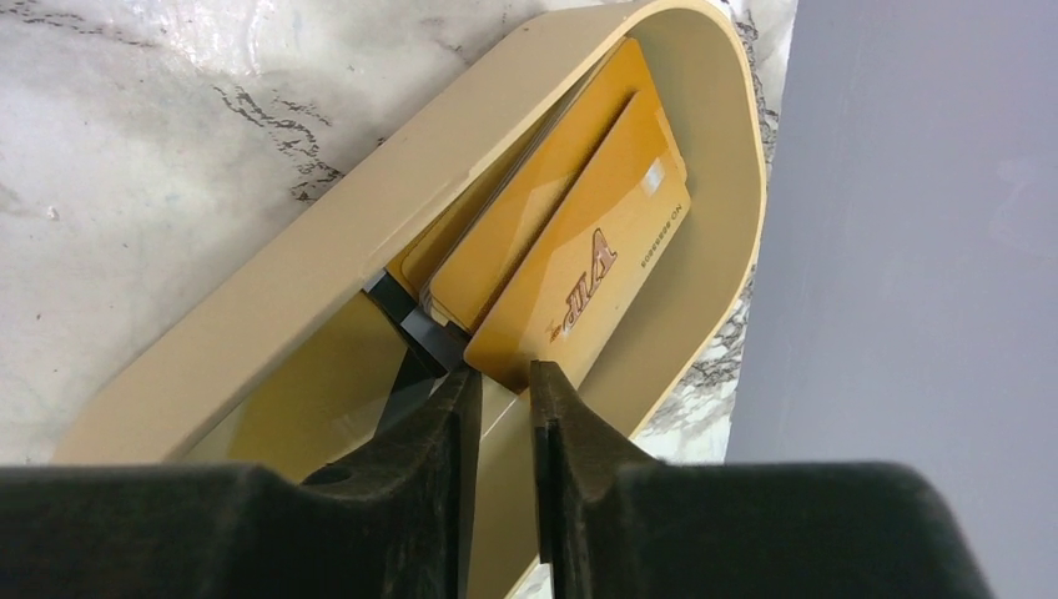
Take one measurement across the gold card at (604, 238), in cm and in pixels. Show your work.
Physical size ≈ 8.1 cm
Edges: (508, 387), (667, 141)
Apparent size = √((667 - 508)² + (387 - 141)²) = 293 px
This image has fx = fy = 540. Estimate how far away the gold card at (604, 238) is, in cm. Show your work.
Distance = focal length × physical size / apparent size = 540 × 8.1 / 293 = 14.9 cm
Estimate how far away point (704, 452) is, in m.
0.305
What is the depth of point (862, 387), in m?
0.291
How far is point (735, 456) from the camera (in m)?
0.375
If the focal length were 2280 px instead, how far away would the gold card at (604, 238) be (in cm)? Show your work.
Distance = focal length × physical size / apparent size = 2280 × 8.1 / 293 = 63.0 cm
